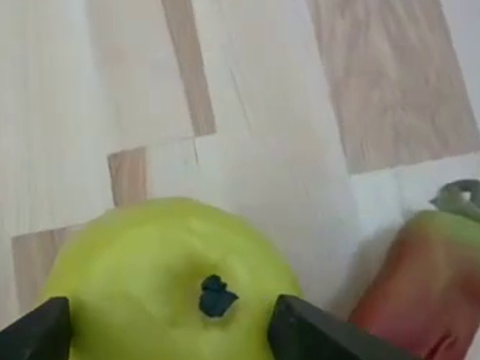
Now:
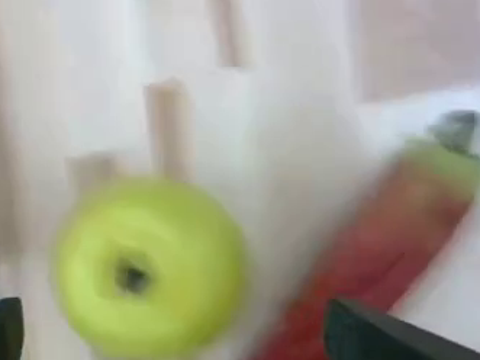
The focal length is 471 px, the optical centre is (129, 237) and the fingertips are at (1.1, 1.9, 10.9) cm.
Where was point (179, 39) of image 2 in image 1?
[145, 101]
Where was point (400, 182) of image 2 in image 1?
[415, 252]
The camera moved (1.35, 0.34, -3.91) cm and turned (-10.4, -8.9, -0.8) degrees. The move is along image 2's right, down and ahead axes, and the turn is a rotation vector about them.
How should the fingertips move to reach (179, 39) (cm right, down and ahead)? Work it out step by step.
In image 1: (145, 101)
Lens distortion: small
Without the rotation = (145, 101) rotated by (10.4, 8.9, 0.8) degrees = (226, -1)
Shift in x = 226 - 179 = 47 px
Pixels from centre = 226 - 129 = 97 px
Depth = (focal length · move right - pixels from centre · move ahead) / shift = (471 · 1.35 - 97 · (-3.91)) / 47 = (635.85 - (-379.27)) / 47 = 1015.12 / 47 = 21.6 cm
Right of the camera = (x - centre x) · depth / focal length = (179 - 129) · 21.6 / 471 = 2.3 cm
Down from the camera = (y - centre y) · depth / focal length = (39 - 237) · 21.6 / 471 = -9.1 cm
From the fingertips = (right, down, depth) - fingertips = (2.3, -9.1, 21.6) - (1.1, 1.9, 10.9) = (1.2, -11.0, 10.7) cm
Would the fingertips close on that exact spot? no
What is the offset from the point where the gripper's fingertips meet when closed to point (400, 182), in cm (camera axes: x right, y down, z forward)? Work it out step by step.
In image 1: (415, 252)
Lens distortion: small
Without the rotation = (415, 252) rotated by (10.4, 8.9, 0.8) degrees = (531, 168)
Shift in x = 531 - 400 = 131 px
Pixels from centre = 531 - 129 = 402 px
Depth = (focal length · move right - pixels from centre · move ahead) / shift = (471 · 1.35 - 402 · (-3.91)) / 131 = (635.85 - (-1571.82)) / 131 = 2207.67 / 131 = 16.9 cm
Right of the camera = (x - centre x) · depth / focal length = (400 - 129) · 16.9 / 471 = 9.7 cm
Down from the camera = (y - centre y) · depth / focal length = (182 - 237) · 16.9 / 471 = -2.0 cm
From the fingertips = (right, down, depth) - fingertips = (9.7, -2.0, 16.9) - (1.1, 1.9, 10.9) = (8.6, -3.9, 6.0) cm
Would the fingertips close on that exact spot? no
